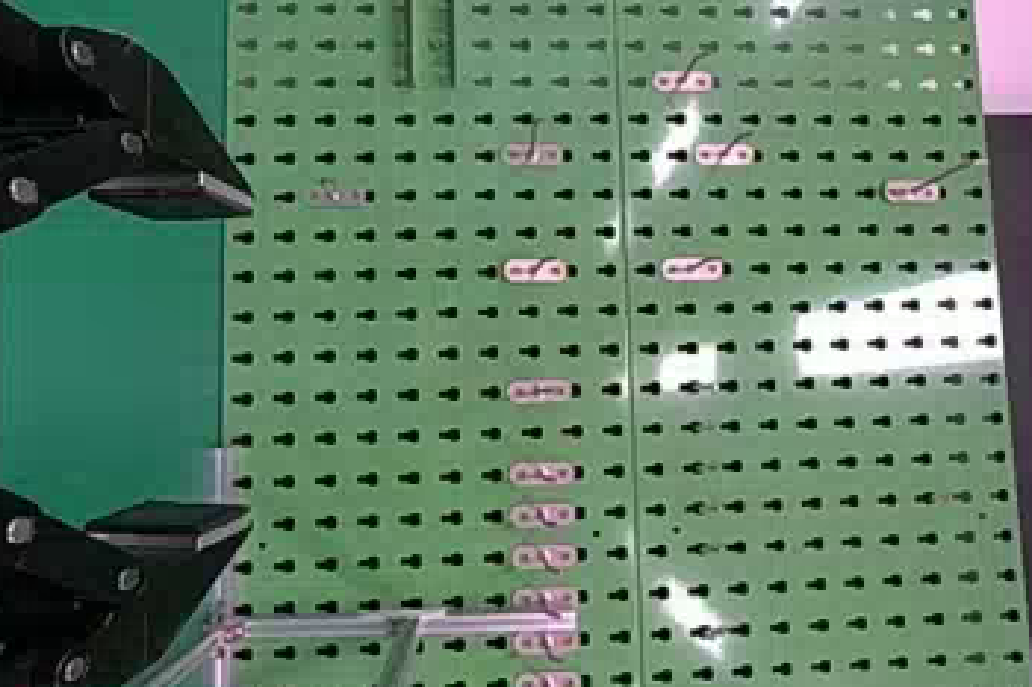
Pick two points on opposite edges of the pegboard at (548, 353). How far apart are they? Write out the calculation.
Physical size ≈ 98.4 cm
Endpoints: (228, 353), (1001, 353)
Apparent size = 1001 - 228 = 773 px
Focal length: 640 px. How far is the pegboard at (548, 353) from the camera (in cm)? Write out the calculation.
Depth = focal length · physical size / apparent size = 640 · 98.4 / 773 = 81.5 cm
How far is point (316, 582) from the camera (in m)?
0.753
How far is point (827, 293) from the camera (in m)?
0.818
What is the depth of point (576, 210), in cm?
80.7
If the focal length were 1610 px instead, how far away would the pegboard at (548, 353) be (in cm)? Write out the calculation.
Depth = focal length · physical size / apparent size = 1610 · 98.4 / 773 = 204.9 cm
